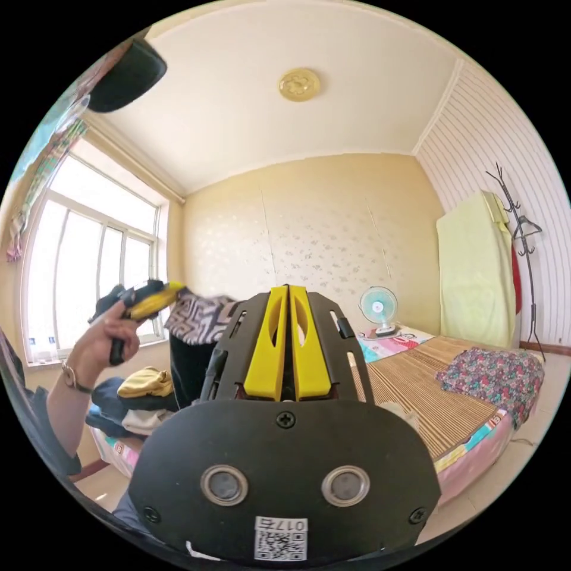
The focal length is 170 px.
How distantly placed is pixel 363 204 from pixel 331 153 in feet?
3.34

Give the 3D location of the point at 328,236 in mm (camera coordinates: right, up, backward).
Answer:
(549, 665, -1939)

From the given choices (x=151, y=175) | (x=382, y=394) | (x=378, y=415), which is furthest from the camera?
(x=151, y=175)

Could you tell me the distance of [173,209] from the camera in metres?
2.11

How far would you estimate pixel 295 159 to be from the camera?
81.32 inches

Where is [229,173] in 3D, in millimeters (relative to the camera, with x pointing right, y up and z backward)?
(-838, 1816, -2153)

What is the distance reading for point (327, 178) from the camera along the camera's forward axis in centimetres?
198.6

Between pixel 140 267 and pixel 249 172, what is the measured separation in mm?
2081

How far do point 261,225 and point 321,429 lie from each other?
222.8cm

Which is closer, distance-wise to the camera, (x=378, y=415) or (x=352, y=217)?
(x=378, y=415)

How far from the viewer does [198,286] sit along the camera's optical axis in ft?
7.01

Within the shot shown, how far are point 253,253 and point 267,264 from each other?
238mm

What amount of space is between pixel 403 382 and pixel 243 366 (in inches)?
39.00

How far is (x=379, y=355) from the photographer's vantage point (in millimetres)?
1092

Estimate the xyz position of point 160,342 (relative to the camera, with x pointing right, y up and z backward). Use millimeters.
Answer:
(-1438, -606, -1592)

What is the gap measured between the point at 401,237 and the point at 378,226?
34.6 centimetres

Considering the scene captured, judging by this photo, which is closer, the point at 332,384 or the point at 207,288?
the point at 332,384

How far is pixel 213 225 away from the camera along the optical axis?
2173 mm

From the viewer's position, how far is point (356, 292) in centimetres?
184.4

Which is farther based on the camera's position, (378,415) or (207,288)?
(207,288)

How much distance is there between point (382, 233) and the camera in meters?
1.84

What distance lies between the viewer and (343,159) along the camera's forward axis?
196.8cm

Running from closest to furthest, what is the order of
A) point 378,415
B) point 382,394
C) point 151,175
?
point 378,415, point 382,394, point 151,175
